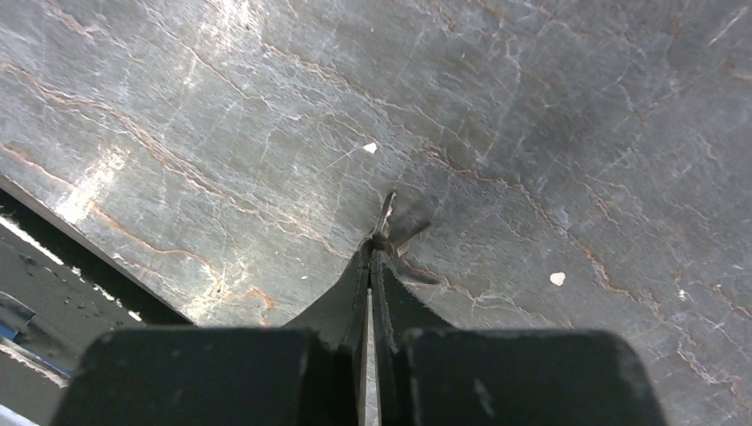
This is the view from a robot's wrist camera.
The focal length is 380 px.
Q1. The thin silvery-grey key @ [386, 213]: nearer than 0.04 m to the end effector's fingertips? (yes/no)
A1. yes

